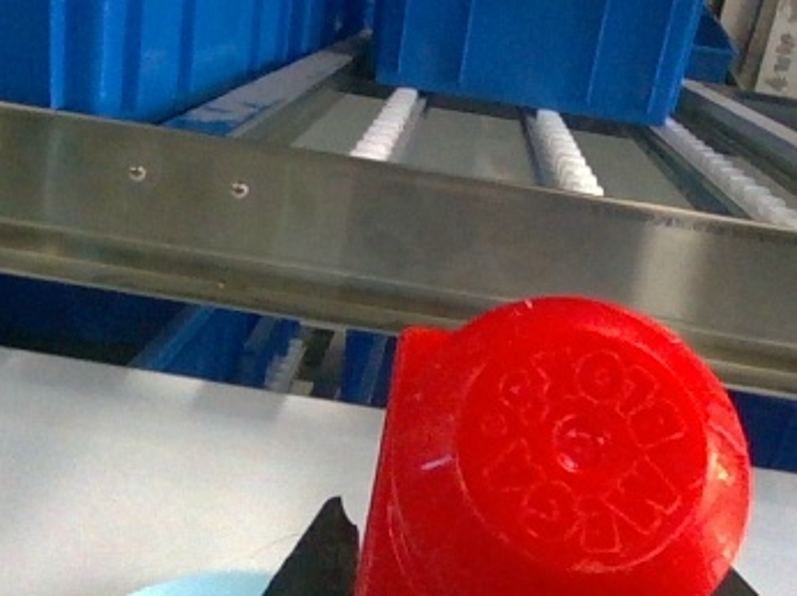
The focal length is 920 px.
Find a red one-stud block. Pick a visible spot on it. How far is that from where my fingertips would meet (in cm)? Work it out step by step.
Where the fingertips would meet: pixel (494, 529), depth ≈ 10.1 cm
Red one-stud block: pixel (565, 482), depth ≈ 7.1 cm
Ahead = object depth − fingertip depth = 7.1 − 10.1 = -3.0 cm
Right of the fingertips ≈ 0.3 cm
Down from the fingertips ≈ -1.1 cm
Total distance = √(ahead² + right² + down²) = √((-3.0)² + 0.3² + (-1.1)²) = 3.2 cm
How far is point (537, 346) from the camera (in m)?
0.076
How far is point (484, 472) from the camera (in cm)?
7.1
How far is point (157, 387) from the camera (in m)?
0.595
